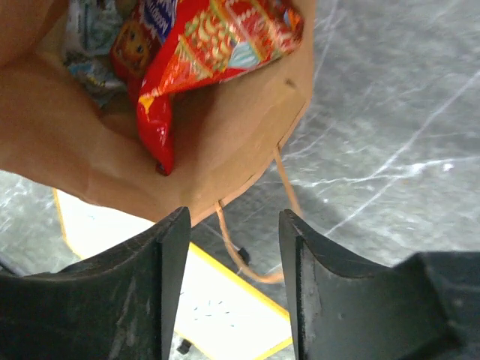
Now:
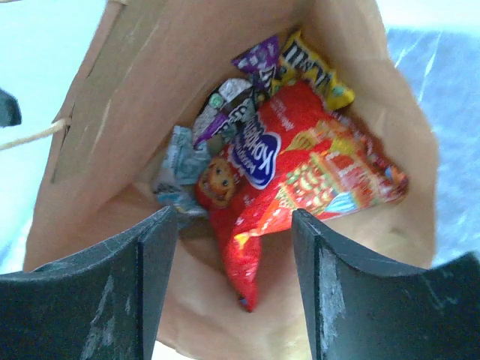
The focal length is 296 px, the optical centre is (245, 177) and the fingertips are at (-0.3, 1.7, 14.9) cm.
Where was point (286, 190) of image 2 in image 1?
[184, 42]
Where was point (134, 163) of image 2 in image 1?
[27, 22]
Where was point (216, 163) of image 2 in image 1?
[129, 27]
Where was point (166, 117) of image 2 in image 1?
out of view
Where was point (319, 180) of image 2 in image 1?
[216, 29]
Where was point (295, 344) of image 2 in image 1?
[201, 196]
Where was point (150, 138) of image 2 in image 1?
out of view
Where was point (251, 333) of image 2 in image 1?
[166, 191]
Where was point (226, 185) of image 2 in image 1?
[141, 51]
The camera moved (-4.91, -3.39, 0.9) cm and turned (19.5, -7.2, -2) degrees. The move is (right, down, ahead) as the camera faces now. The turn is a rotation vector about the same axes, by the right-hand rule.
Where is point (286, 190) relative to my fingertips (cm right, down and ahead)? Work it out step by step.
In image 1: (184, 42)
Lens distortion: small
Corrected for the turn = (184, 42) rotated by (-19.5, 7.2, 2) degrees = (228, 151)
Disparity in x = 228 − 286 = -58 px
Pixels from centre = 228 − 245 = -17 px
Depth = (focal length × move right − pixels from centre × move ahead) / disparity = (296 × (-4.91) − (-17) × 0.9) / (-58) = (-1453.36 − (-15.3)) / (-58) = -1438.06 / (-58) = 24.8 cm
Right of the camera = (x − centre x) × depth / focal length = (286 − 245) × 24.8 / 296 = 3.4 cm
Down from the camera = (y − centre y) × depth / focal length = (190 − 177) × 24.8 / 296 = 1.1 cm
From the fingertips = (right, down, depth) − fingertips = (3.4, 1.1, 24.8) − (-0.3, 1.7, 14.9) = (3.7, -0.6, 9.9) cm
Between the fingers? no
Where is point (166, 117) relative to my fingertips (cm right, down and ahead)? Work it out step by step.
In image 1: out of view, so can't triangulate
Estimated depth ≈ 33.2 cm
Right of the camera ≈ -9.0 cm
Down from the camera ≈ -6.8 cm
From the fingertips = (right, down, depth) − fingertips = (-9.0, -6.8, 33.2) − (-0.3, 1.7, 14.9) = (-8.7, -8.5, 18.3) cm
Between the fingers? no
